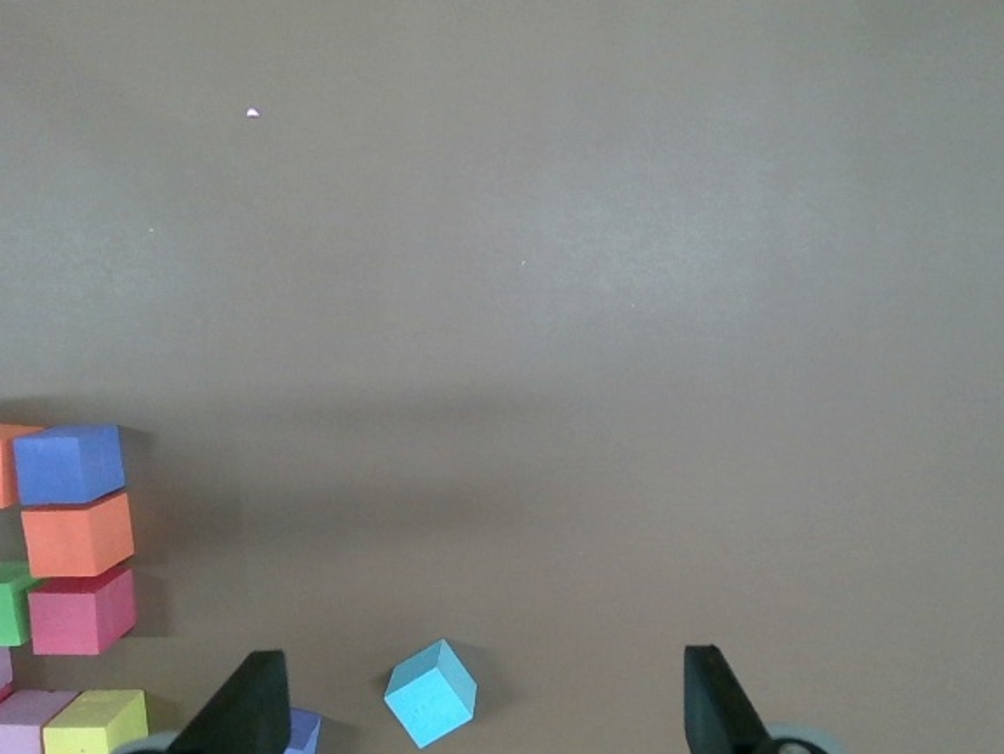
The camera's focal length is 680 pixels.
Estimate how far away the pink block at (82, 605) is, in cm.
61.6
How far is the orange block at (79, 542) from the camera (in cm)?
61.2
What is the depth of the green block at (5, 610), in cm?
65.5
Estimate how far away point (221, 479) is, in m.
0.645
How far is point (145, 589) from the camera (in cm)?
66.3
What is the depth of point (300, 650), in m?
0.671
